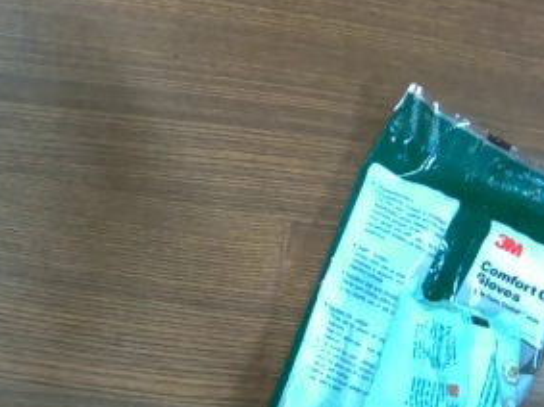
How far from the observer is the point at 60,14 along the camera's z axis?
1.027ft

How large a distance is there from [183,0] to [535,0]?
0.669 ft

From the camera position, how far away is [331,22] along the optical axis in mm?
344

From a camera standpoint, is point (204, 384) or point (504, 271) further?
point (504, 271)

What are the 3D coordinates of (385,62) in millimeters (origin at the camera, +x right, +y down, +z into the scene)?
(61, -77, 348)

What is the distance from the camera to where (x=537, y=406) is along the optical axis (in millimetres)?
95

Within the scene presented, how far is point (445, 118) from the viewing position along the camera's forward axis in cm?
34.2

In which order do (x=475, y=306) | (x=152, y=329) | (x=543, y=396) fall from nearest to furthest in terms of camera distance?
1. (x=543, y=396)
2. (x=152, y=329)
3. (x=475, y=306)

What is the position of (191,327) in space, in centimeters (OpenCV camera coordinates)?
(-4.1, 6.2, 31.1)

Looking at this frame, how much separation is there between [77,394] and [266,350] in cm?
9.6

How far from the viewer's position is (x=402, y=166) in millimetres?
331

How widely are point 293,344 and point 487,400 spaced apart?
0.094 m

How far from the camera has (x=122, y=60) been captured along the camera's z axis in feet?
1.041

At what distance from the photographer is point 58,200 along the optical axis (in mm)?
304

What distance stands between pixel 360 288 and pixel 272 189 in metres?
0.068

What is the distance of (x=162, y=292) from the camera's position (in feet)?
1.017

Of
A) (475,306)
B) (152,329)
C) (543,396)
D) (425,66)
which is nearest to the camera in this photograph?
(543,396)

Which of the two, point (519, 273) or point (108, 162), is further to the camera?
point (519, 273)

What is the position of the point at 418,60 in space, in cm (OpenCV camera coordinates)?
(8.0, -7.9, 35.3)

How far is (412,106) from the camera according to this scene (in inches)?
13.30

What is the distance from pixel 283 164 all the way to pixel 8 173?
13.9 cm

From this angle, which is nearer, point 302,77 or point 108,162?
point 108,162

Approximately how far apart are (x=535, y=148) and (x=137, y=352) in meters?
0.246
